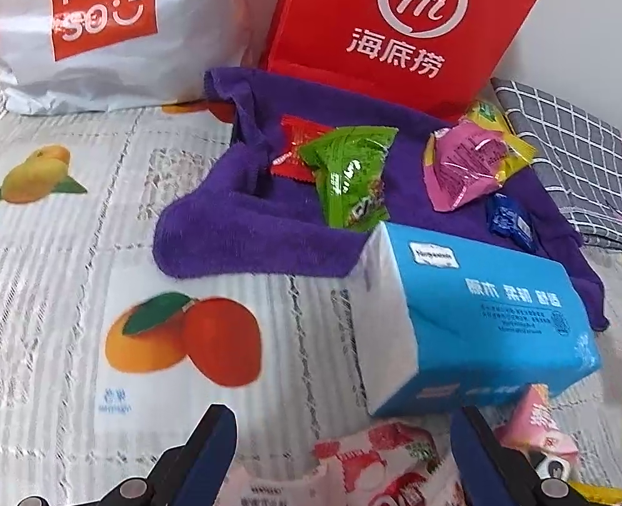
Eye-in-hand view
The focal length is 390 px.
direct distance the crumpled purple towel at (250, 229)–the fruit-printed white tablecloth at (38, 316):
12.9 cm.
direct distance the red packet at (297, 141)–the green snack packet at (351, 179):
7.3 cm.
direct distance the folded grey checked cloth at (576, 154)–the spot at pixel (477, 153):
30.0 cm.
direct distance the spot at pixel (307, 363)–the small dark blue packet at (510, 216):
24.7 cm.
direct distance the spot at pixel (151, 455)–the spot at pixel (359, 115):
34.1 cm.
